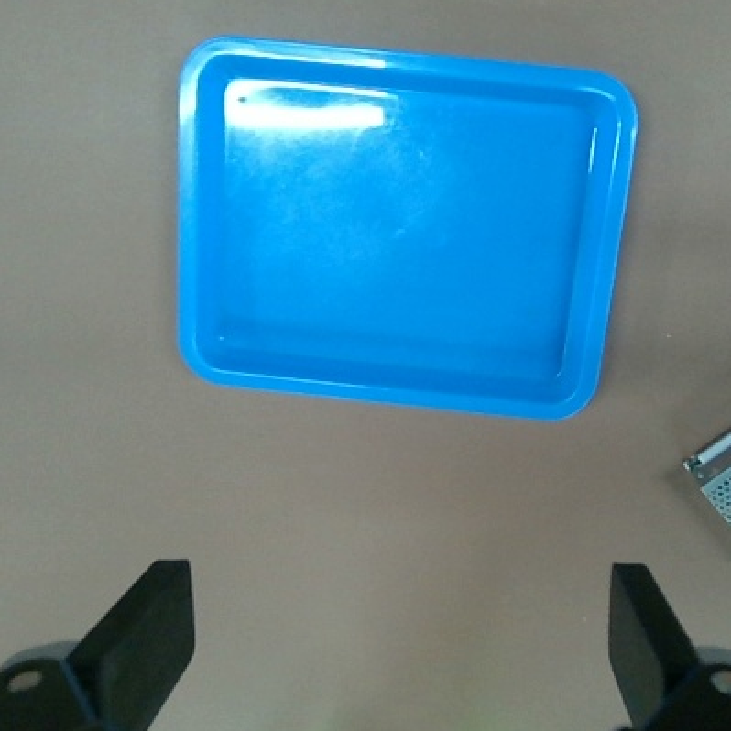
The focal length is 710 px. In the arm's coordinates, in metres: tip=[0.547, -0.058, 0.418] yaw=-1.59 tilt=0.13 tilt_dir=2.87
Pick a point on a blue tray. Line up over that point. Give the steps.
Blue tray: at (400, 220)
Going straight down, the gripper lands at: (449, 301)
Offset right in the image ~ -0.037 m
Offset up in the image ~ 0.065 m
Image right, in the arm's axes = (cos(yaw), sin(yaw)) = (cos(-1.59), sin(-1.59)) = (-0.019, -1.000)
Image up, in the arm's axes = (-sin(yaw), cos(yaw)) = (1.000, -0.019)
Move = offset right * image right + offset up * image up = -0.037 * (-0.019, -1.000) + 0.065 * (1.000, -0.019) = (0.066, 0.036) m
Target = tip + move = (0.547, -0.058) + (0.066, 0.036) = (0.613, -0.022) m
Length of the move = sqrt(0.066**2 + 0.036**2) = 0.075 m
Lined up before the move (within 0.02 m)? 0.075 >= 0.02, so no
